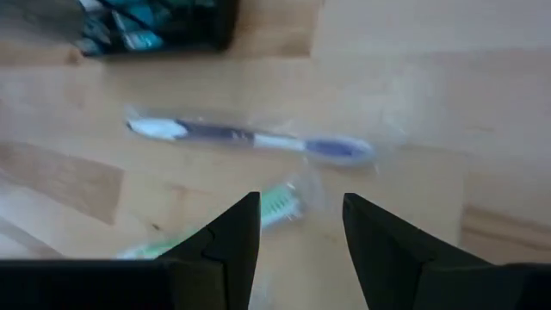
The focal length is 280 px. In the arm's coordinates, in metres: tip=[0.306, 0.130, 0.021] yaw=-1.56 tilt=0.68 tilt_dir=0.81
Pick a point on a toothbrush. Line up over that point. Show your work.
Toothbrush: at (343, 151)
Where the gripper would land: (332, 199)
Gap right in the picture ~ 0.006 m
Gap up in the picture ~ 0.024 m
Picture right, in the arm's axes = (cos(yaw), sin(yaw)) = (cos(-1.56), sin(-1.56)) = (0.011, -1.000)
Picture up, in the arm's axes = (-sin(yaw), cos(yaw)) = (1.000, 0.011)
Move = gap right * picture right + gap up * picture up = 0.006 * (0.011, -1.000) + 0.024 * (1.000, 0.011) = (0.024, -0.006) m
New position = tip + move = (0.306, 0.130) + (0.024, -0.006) = (0.330, 0.124) m
Length of the move = sqrt(0.024**2 + (-0.006)**2) = 0.025 m
Lined up to begin with (within 0.02 m)? 0.025 >= 0.02, so no
